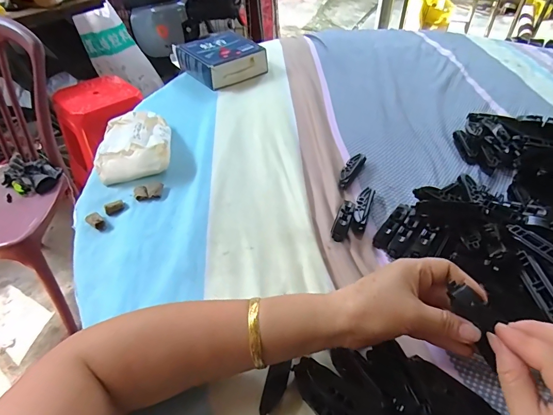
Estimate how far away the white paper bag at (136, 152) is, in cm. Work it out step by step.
Endpoints: (95, 154), (170, 154)
Physical size ≈ 11.4 cm
Apparent size = 170 - 95 = 75 px
Focal length ≈ 370 px
Depth = focal length * physical size / apparent size = 370 * 11.4 / 75 = 56.2 cm
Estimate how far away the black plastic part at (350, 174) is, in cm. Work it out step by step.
Endpoints: (363, 154), (340, 188)
Physical size ≈ 5.9 cm
Apparent size = sqrt((363 - 340)^2 + (188 - 154)^2) = 41 px
Depth = focal length * physical size / apparent size = 370 * 5.9 / 41 = 53.2 cm
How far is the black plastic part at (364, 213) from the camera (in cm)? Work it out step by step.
Endpoints: (368, 187), (355, 233)
Physical size ≈ 6.2 cm
Apparent size = sqrt((368 - 355)^2 + (233 - 187)^2) = 48 px
Depth = focal length * physical size / apparent size = 370 * 6.2 / 48 = 47.8 cm
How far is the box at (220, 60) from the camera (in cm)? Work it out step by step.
Endpoints: (183, 70), (261, 46)
Physical size ≈ 17.3 cm
Apparent size = sqrt((261 - 183)^2 + (70 - 46)^2) = 82 px
Depth = focal length * physical size / apparent size = 370 * 17.3 / 82 = 78.1 cm
